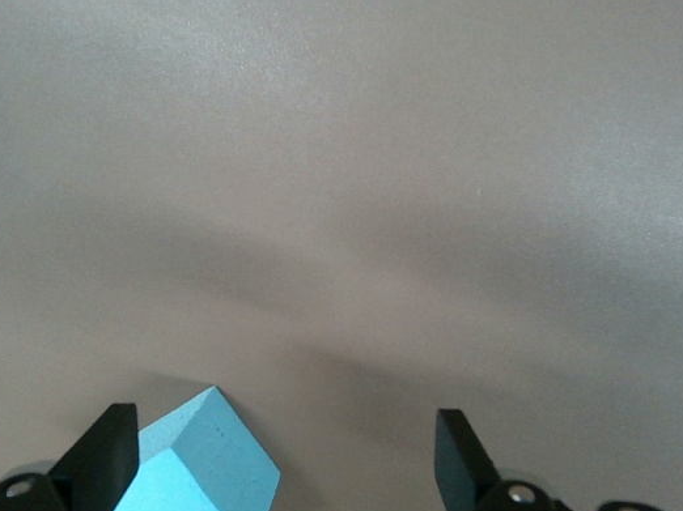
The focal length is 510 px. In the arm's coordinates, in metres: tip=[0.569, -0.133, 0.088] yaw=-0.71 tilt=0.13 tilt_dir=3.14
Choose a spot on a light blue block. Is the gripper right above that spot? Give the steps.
Light blue block: at (200, 495)
Where the gripper would land: (316, 334)
Offset right in the picture: about -0.044 m
Offset up in the picture: about -0.051 m
Picture right, in the arm's axes = (cos(yaw), sin(yaw)) = (cos(-0.71), sin(-0.71)) = (0.758, -0.652)
Picture up, in the arm's axes = (-sin(yaw), cos(yaw)) = (0.652, 0.758)
Move = offset right * picture right + offset up * picture up = -0.044 * (0.758, -0.652) + (-0.051) * (0.652, 0.758) = (-0.067, -0.010) m
Target = tip + move = (0.569, -0.133) + (-0.067, -0.010) = (0.502, -0.143) m
Distance to move = sqrt((-0.067)^2 + (-0.010)^2) = 0.068 m
Lined up (within 0.02 m)? 0.068 >= 0.02, so no
